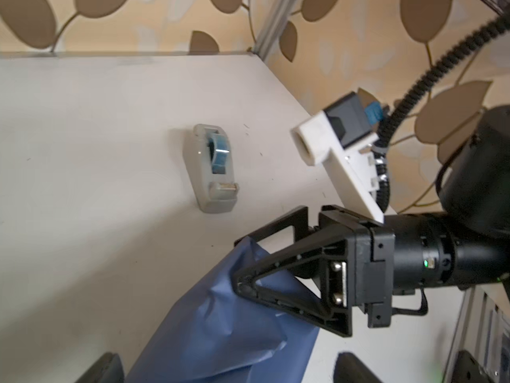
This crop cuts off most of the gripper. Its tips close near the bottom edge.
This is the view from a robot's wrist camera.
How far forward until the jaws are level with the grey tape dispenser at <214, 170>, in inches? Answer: About 11.5 inches along the axis.
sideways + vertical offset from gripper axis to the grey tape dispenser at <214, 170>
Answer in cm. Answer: Move the gripper 2.1 centimetres to the left and 2.6 centimetres down.
